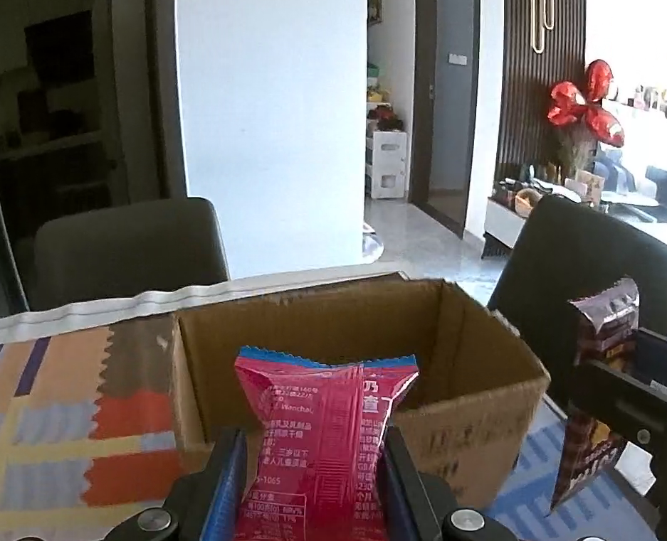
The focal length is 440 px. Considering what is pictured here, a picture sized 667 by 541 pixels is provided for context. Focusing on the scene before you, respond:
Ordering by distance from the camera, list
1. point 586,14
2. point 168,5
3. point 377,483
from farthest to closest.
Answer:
point 586,14, point 168,5, point 377,483

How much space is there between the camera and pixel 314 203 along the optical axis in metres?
1.50

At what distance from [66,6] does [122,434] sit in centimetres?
334.7

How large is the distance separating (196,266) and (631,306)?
73.0 centimetres

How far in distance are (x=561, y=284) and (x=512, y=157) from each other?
1.98m

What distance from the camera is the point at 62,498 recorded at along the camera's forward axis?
0.990 feet

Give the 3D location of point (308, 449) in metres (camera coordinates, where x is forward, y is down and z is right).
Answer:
(0.098, 0.042, -0.006)

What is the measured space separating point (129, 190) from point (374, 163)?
2.48 metres

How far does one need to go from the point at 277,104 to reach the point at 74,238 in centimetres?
82.1

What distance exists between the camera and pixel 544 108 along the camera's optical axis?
2367mm

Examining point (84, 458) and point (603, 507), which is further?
point (84, 458)

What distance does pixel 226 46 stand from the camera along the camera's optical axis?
3.909ft

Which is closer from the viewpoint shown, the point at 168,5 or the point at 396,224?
the point at 168,5

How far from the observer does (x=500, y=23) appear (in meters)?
2.14

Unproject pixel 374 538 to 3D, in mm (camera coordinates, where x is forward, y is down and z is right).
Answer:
(85, 60, 10)

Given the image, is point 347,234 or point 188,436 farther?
point 347,234

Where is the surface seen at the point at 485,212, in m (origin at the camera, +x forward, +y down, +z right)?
(2.652, -0.386, 0.959)

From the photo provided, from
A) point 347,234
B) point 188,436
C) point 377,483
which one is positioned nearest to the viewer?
point 377,483

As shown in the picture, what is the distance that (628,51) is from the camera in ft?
7.42

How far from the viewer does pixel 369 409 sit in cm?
10.7

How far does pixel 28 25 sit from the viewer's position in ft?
7.53

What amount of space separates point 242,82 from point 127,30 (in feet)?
1.56

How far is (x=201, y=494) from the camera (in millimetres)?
75
